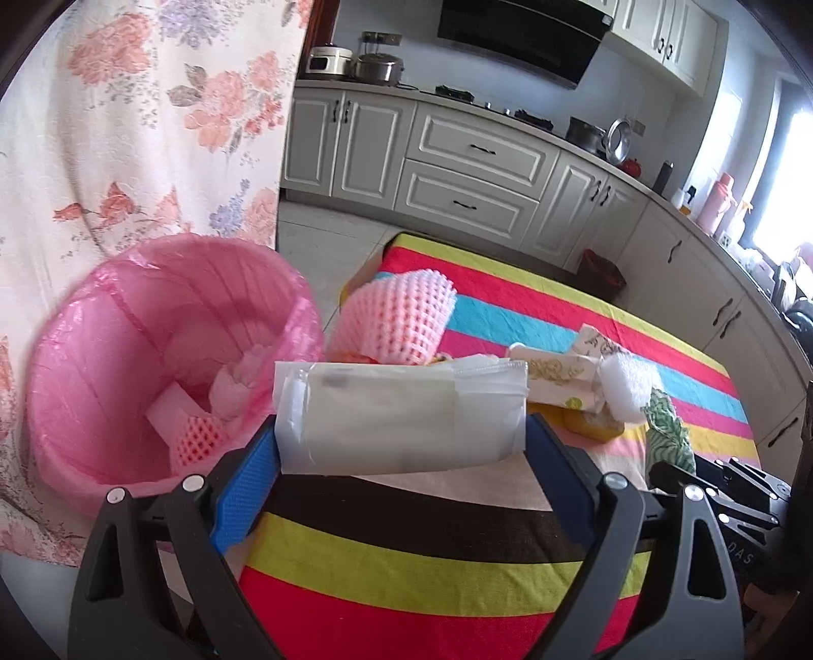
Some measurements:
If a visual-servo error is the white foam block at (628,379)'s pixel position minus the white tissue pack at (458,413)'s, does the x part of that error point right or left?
right

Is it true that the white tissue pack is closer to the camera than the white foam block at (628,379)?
yes

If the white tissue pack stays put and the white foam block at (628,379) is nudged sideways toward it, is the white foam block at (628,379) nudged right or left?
left

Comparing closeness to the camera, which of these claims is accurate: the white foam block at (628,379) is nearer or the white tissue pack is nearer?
the white tissue pack is nearer

